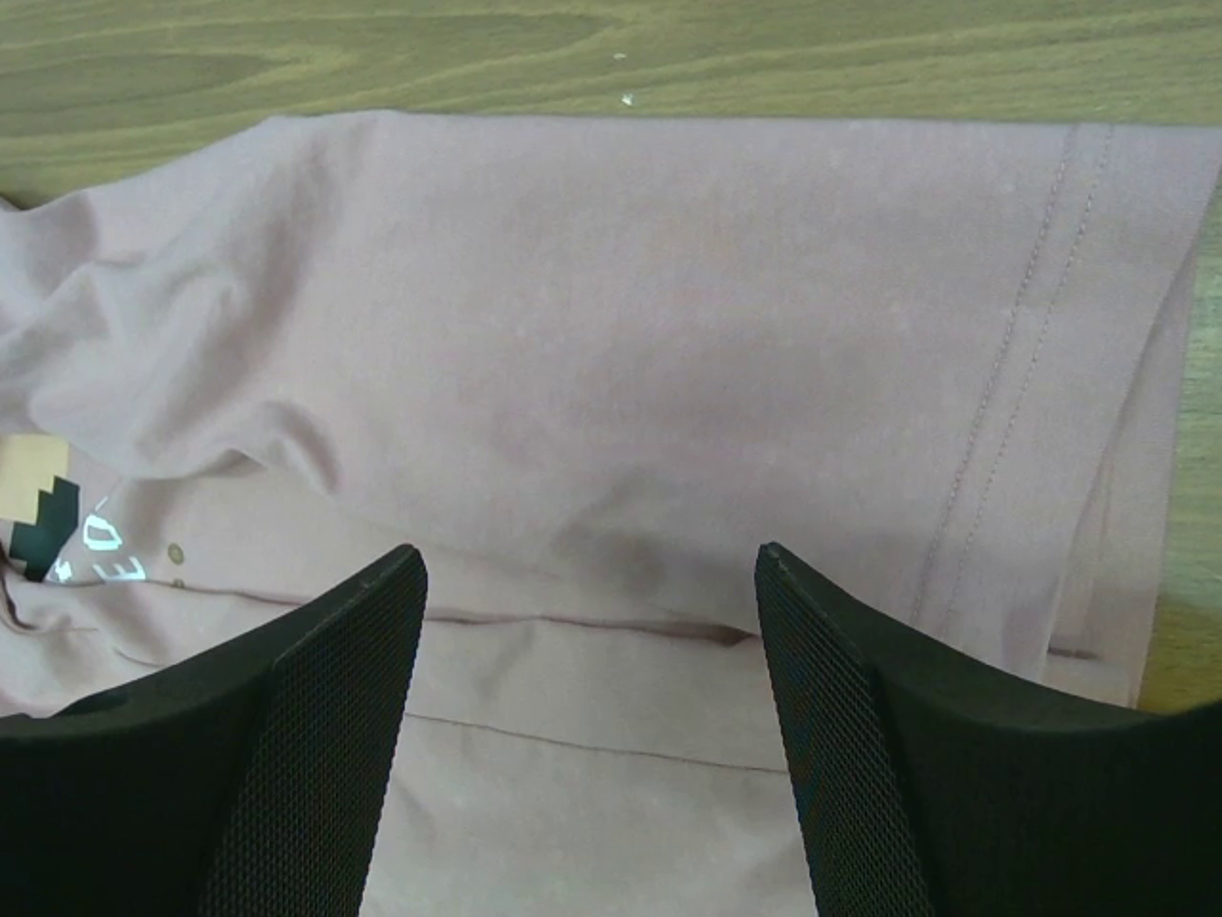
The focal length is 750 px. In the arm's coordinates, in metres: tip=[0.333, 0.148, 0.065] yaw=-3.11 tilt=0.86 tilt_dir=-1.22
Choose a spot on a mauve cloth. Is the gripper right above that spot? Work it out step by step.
Mauve cloth: at (583, 358)
Where the gripper would land: (656, 525)
Gap right in the picture: about -0.020 m
Gap up in the picture: about 0.044 m
Picture right, in the arm's axes = (cos(yaw), sin(yaw)) = (cos(-3.11), sin(-3.11)) = (-1.000, -0.032)
Picture up, in the arm's axes = (-sin(yaw), cos(yaw)) = (0.032, -1.000)
Move = gap right * picture right + gap up * picture up = -0.020 * (-1.000, -0.032) + 0.044 * (0.032, -1.000) = (0.021, -0.043) m
New position = tip + move = (0.333, 0.148) + (0.021, -0.043) = (0.354, 0.105) m
Length of the move = sqrt(0.021^2 + (-0.043)^2) = 0.048 m
Lined up (within 0.02 m)? 0.048 >= 0.02, so no
